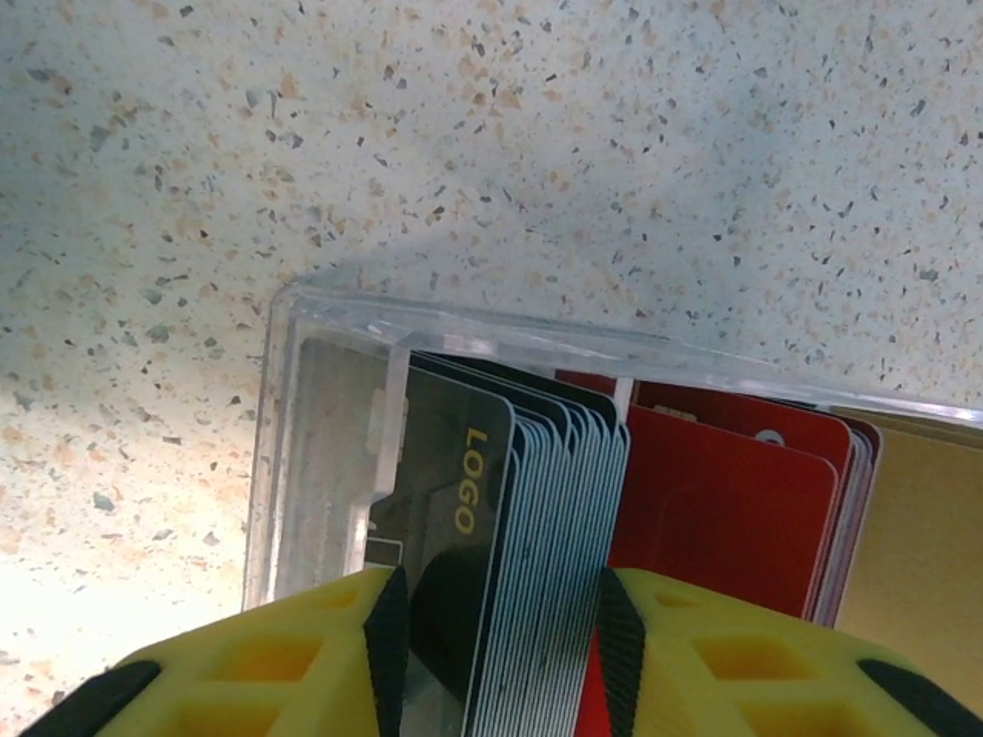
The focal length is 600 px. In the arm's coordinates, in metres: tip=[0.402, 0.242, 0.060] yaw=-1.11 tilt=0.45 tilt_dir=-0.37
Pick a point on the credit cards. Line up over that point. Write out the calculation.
Credit cards: pixel (538, 492)
Where the gripper would land: (502, 598)
Gap right in the picture ≈ 0.002 m
Gap up in the picture ≈ 0.020 m
Picture right, in the arm's axes = (cos(yaw), sin(yaw)) = (cos(-1.11), sin(-1.11)) = (0.445, -0.896)
Picture up, in the arm's axes = (-sin(yaw), cos(yaw)) = (0.896, 0.445)
Move = gap right × picture right + gap up × picture up = 0.002 × (0.445, -0.896) + 0.020 × (0.896, 0.445) = (0.019, 0.007) m
Goal = tip + move = (0.402, 0.242) + (0.019, 0.007) = (0.421, 0.249) m
Distance to move = √(0.019² + 0.007²) = 0.02025 m
Lined up before moving (within 0.02 m)? 0.02025 ≥ 0.02, so no
